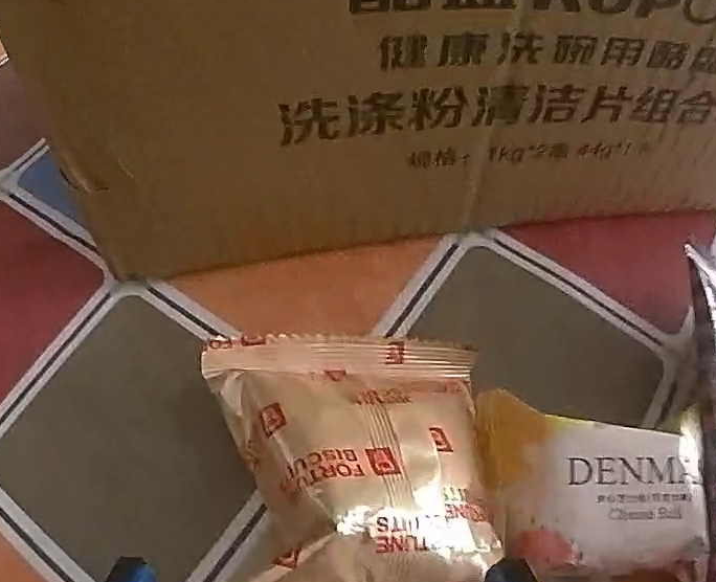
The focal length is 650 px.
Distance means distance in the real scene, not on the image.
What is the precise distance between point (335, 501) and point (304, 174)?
81 mm

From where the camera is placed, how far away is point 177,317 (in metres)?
0.176

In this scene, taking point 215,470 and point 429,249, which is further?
point 429,249

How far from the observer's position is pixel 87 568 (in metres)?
0.136

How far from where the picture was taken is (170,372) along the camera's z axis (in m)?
0.167

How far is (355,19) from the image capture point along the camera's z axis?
11.9cm

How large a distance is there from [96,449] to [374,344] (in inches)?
3.02

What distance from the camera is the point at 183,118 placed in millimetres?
131

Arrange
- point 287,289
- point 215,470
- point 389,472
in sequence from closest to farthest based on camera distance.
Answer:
point 389,472 < point 215,470 < point 287,289

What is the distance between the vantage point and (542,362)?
0.558ft

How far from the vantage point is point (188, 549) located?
0.140m

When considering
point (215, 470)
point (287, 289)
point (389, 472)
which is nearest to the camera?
point (389, 472)

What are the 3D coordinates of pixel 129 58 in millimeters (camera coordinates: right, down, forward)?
(-43, -47, 114)

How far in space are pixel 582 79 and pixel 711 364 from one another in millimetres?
76

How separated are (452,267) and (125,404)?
100mm

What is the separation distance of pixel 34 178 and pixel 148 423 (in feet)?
0.364

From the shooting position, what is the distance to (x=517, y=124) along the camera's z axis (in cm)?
15.3

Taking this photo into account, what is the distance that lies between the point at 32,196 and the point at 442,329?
0.146 m

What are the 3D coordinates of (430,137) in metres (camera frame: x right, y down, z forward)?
(0.018, -0.037, 0.152)

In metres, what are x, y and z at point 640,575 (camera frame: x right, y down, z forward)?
(0.071, 0.067, 0.136)

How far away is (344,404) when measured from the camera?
13.0 centimetres

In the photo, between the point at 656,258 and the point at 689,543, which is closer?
the point at 689,543

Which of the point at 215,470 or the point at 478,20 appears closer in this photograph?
the point at 478,20
